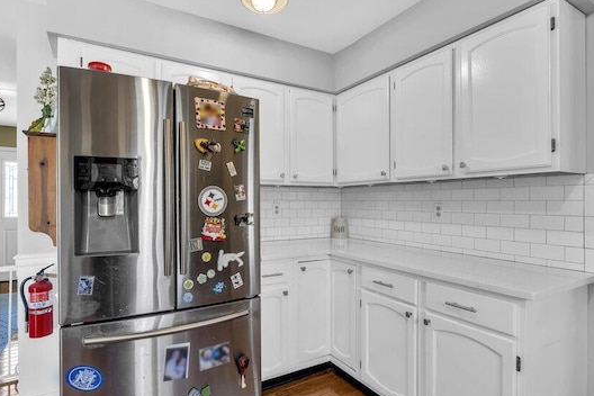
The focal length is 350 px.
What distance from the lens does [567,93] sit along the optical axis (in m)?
1.59

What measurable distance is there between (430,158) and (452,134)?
0.19 metres

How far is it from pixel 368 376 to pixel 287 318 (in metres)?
0.61

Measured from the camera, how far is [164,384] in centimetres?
156

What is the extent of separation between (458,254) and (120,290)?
1.94 meters

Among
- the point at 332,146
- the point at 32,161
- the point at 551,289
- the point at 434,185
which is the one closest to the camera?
the point at 551,289

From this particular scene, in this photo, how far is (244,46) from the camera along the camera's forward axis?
2.43 metres

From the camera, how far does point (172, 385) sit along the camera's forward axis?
158 cm

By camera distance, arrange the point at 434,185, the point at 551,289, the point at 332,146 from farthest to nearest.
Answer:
1. the point at 332,146
2. the point at 434,185
3. the point at 551,289

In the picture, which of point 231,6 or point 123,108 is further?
point 231,6

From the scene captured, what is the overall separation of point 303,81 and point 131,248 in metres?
1.83

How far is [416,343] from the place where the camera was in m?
1.88

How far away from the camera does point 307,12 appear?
2240 millimetres

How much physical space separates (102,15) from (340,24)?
149cm

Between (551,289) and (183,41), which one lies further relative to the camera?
(183,41)

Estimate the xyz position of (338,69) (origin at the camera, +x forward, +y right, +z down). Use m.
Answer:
(2.86, 0.34, -1.07)

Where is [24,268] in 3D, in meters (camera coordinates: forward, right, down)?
(2.11, -1.68, 0.43)

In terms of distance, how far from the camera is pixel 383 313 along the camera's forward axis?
2092 mm

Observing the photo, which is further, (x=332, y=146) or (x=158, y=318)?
(x=332, y=146)

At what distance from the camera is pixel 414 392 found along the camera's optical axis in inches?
74.7

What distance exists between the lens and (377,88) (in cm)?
249

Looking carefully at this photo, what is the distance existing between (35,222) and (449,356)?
2.37 metres

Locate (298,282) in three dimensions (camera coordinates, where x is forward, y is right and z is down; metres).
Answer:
(2.39, 0.01, 0.58)
